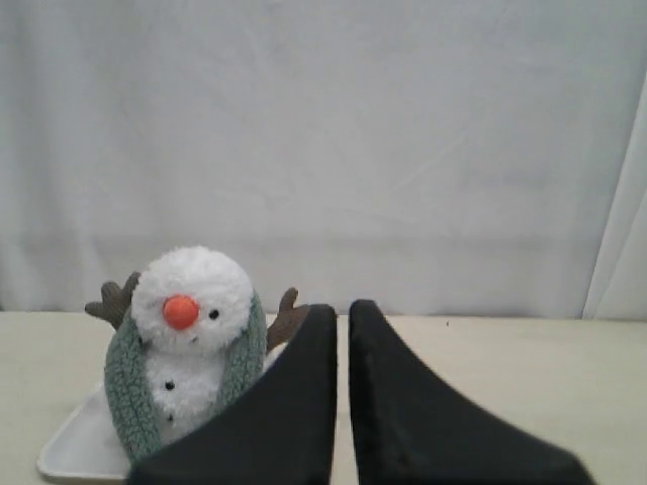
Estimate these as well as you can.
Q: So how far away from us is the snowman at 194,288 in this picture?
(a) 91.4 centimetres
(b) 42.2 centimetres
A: (b)
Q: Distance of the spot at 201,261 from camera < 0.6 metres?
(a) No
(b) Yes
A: (b)
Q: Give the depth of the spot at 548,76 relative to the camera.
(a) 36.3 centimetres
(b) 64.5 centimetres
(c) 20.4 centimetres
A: (b)
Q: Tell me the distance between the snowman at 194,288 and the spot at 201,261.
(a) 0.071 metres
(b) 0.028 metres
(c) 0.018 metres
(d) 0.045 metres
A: (b)
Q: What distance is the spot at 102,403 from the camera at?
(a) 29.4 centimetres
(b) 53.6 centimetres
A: (b)
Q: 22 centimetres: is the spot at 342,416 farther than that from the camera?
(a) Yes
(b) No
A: (a)
